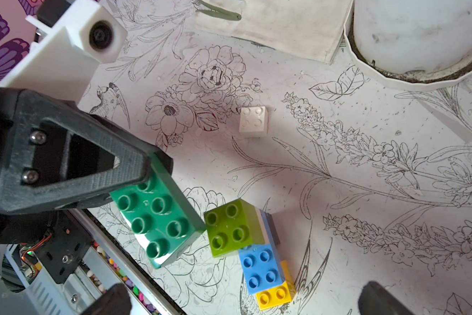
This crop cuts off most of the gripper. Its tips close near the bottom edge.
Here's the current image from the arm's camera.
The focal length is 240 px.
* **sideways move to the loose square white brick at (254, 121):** right by 1.1 centimetres
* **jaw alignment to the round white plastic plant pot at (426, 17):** right by 15.1 centimetres, then up by 9.7 centimetres
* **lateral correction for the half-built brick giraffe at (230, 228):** left
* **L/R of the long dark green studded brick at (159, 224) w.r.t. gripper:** left
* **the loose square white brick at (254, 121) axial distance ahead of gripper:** 22.7 centimetres
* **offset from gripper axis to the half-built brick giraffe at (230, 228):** left by 1.1 centimetres, then down by 3.1 centimetres
